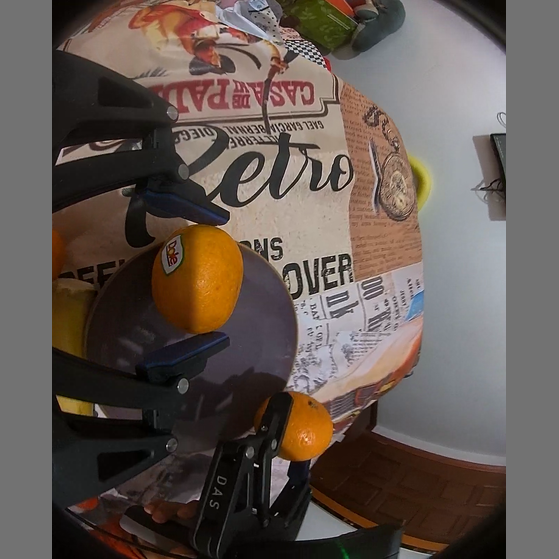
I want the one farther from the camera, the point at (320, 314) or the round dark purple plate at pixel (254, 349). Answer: point at (320, 314)
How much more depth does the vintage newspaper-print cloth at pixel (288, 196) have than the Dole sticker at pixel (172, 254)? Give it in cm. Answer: 12.1
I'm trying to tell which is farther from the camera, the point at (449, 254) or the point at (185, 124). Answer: point at (449, 254)
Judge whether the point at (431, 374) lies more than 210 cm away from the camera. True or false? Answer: false
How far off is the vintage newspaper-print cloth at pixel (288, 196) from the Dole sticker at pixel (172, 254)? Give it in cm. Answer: 15.6
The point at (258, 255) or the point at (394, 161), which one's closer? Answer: point at (258, 255)
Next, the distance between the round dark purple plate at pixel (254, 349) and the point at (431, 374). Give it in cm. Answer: 148.4
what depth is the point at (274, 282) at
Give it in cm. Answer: 19.0
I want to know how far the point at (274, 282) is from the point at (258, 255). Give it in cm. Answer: 3.0
